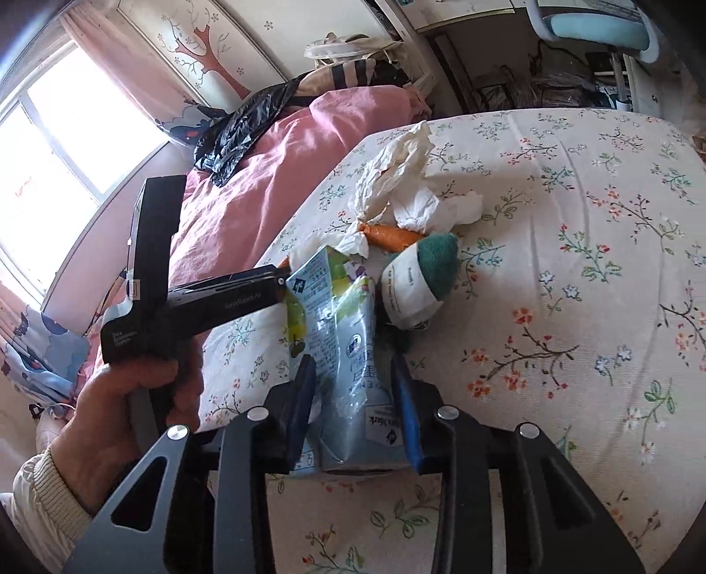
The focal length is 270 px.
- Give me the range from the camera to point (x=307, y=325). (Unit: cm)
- 15.1 cm
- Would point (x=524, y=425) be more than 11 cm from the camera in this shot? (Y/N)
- N
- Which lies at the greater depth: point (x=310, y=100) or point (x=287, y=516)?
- point (x=310, y=100)
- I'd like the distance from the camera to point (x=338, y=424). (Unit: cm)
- 10.0 cm
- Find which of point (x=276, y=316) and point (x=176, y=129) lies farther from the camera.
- point (x=176, y=129)
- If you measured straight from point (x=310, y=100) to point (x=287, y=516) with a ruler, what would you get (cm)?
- 81.1 cm
